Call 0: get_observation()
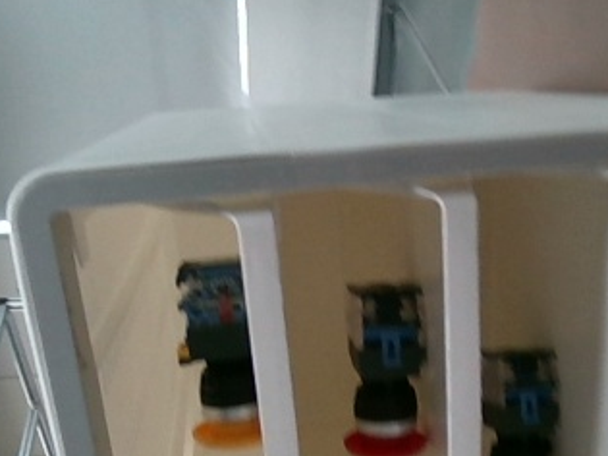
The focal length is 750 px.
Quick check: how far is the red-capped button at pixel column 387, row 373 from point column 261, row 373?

roughly 9.0cm

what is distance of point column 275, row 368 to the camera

24.8cm from the camera.

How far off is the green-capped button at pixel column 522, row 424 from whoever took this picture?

That's 34.1cm.

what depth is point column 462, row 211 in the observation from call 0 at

Point column 462, row 211 in the observation from call 0 sits about 24.3cm away.

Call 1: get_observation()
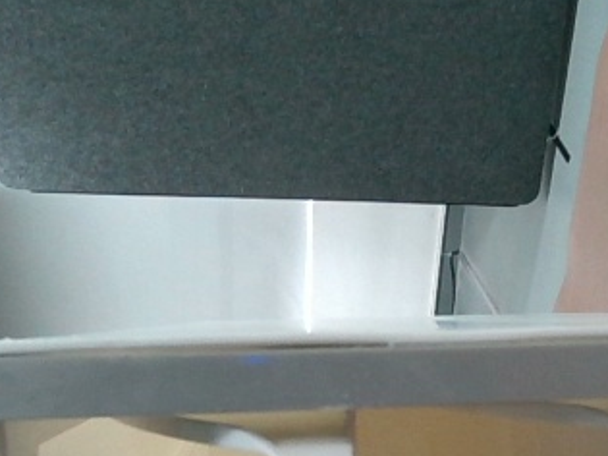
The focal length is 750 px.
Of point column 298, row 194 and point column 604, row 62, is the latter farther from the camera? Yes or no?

No.

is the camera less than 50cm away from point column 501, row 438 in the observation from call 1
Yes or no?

Yes.

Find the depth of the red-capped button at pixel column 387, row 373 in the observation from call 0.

That's 32.1cm.

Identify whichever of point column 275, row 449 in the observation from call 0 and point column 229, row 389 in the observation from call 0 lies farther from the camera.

That would be point column 229, row 389 in the observation from call 0.

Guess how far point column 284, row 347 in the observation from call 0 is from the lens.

24.6cm.

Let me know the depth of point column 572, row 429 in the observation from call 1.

17.1cm from the camera.

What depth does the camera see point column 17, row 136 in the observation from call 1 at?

I'd estimate 263.6cm.

